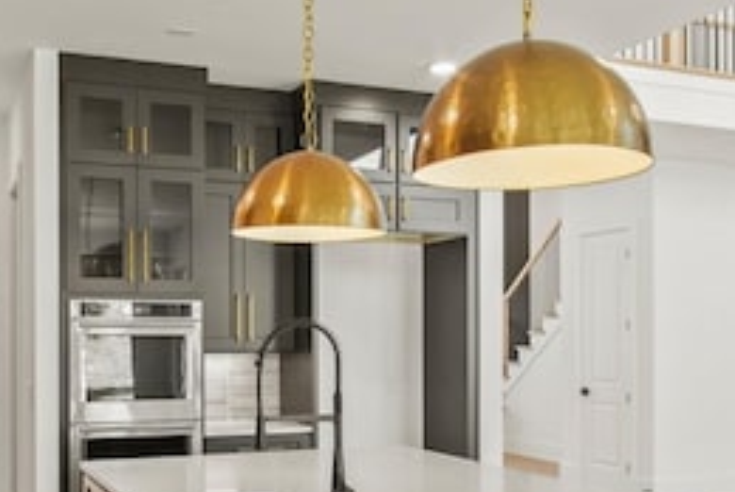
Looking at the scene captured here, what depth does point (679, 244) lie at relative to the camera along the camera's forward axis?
26.9 ft

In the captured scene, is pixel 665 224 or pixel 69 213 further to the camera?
pixel 665 224

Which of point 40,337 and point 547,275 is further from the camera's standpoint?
point 547,275

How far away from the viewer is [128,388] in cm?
519

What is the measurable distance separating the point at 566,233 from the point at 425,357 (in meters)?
3.32

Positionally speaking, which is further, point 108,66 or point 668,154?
point 668,154

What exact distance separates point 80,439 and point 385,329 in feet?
7.10

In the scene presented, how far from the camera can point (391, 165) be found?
5971 millimetres

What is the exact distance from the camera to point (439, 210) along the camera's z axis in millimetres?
6051

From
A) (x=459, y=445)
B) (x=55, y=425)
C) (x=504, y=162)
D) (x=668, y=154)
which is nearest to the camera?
(x=504, y=162)

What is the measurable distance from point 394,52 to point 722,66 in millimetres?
3406

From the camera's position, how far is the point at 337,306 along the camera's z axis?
6.27 metres

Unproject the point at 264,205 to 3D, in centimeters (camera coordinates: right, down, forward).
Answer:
(-31, -12, 302)

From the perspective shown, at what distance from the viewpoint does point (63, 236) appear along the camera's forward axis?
514cm

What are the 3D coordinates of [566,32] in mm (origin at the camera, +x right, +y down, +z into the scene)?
(952, -1005, 4970)

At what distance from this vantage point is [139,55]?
209 inches

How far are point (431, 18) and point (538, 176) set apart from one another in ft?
8.18

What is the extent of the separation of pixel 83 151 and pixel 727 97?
174 inches

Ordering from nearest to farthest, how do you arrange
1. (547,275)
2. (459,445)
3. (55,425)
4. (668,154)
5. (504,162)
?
(504,162), (55,425), (459,445), (668,154), (547,275)

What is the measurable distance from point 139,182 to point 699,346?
16.3 feet

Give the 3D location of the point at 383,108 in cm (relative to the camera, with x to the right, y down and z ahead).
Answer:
(9, -79, 602)

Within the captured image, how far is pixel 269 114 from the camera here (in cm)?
589

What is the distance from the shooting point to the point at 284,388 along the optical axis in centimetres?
600
